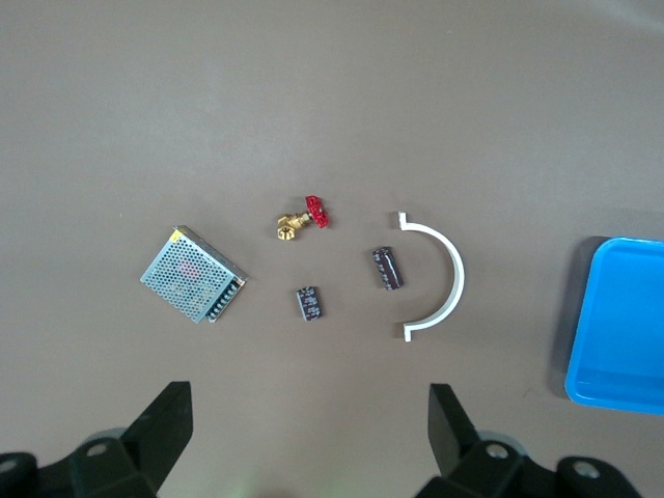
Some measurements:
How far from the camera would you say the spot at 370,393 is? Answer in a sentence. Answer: The spot at 370,393 has a depth from the camera of 658 millimeters.
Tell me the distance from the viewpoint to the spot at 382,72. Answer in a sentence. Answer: The range from the camera to the spot at 382,72 is 582 millimeters.
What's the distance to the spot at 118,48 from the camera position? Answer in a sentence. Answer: The camera depth at the spot at 118,48 is 588 millimeters.
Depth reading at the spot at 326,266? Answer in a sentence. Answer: From where the picture was taken, the spot at 326,266 is about 628 millimeters away.
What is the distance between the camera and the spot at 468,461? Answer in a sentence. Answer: Seen from the camera, the spot at 468,461 lies at a depth of 102 millimeters.
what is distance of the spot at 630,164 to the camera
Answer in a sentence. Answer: As far as I can tell, the spot at 630,164 is 589 millimeters from the camera.
